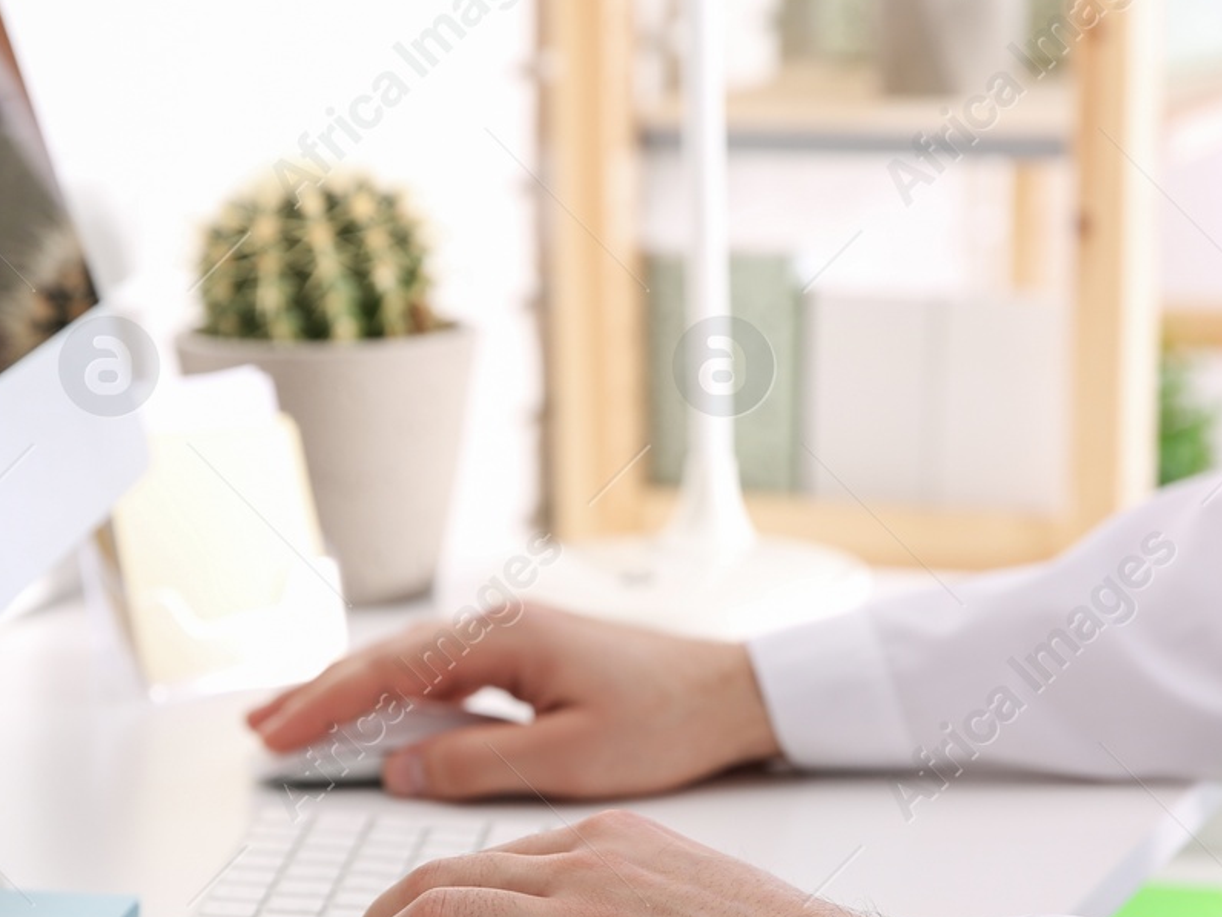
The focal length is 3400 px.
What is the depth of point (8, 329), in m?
1.06
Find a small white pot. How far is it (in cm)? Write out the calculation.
Location: (369, 441)
Endpoints: (318, 340), (433, 581)
Size in the image = √((433 - 318)² + (581 - 340)²) = 267 px
True size ≈ 10.1 cm
Depth = focal length · true size / size in the image = 3400 · 10.1 / 267 = 128.6 cm
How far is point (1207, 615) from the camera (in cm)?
108.2
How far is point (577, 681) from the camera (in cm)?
106.6
